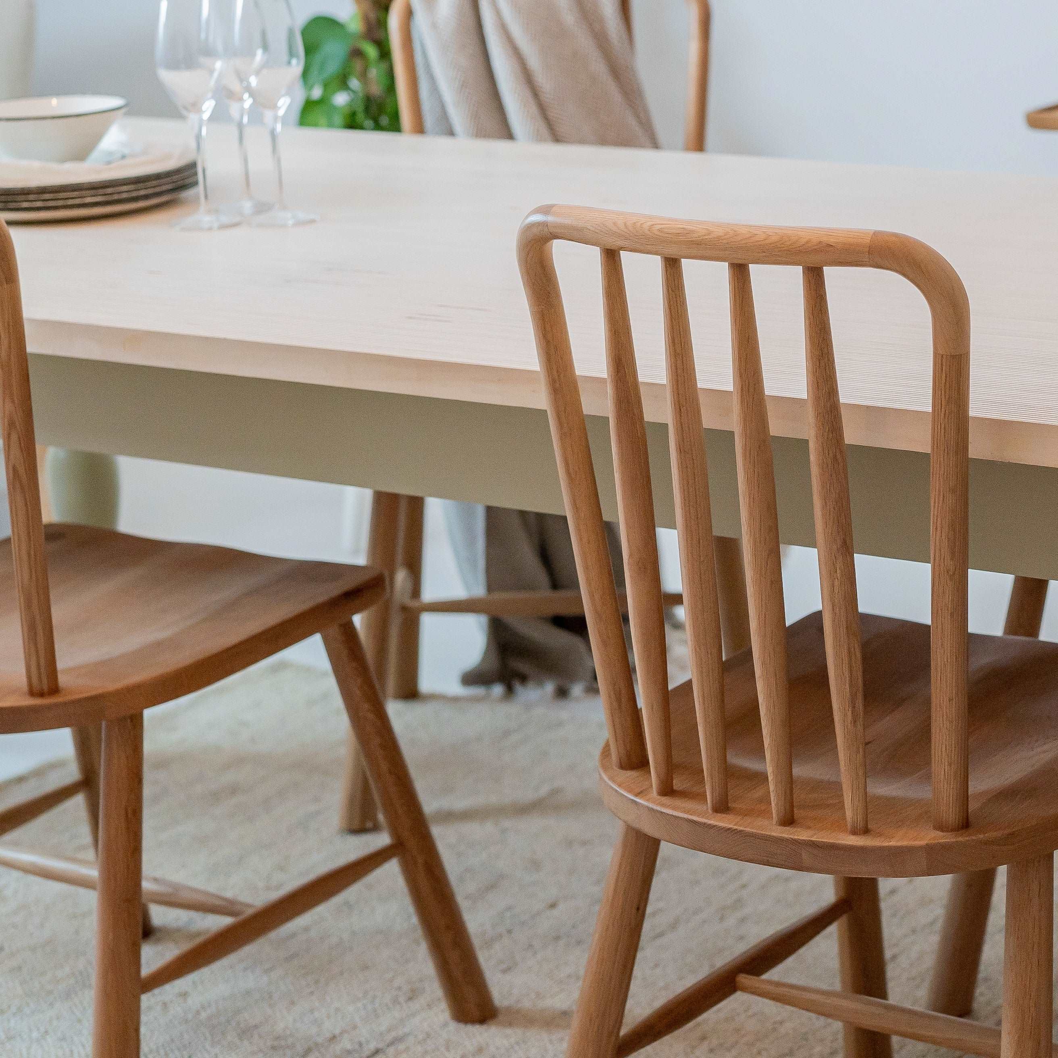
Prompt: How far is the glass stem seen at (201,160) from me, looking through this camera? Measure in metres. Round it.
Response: 2.31 metres

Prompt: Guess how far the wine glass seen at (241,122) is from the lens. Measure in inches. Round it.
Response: 92 inches

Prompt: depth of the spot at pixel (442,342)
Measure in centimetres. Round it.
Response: 182 centimetres

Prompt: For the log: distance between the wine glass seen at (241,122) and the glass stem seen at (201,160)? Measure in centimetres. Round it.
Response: 6 centimetres

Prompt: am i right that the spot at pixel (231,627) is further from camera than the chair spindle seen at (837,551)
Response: yes

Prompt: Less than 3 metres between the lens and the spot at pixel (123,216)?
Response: yes

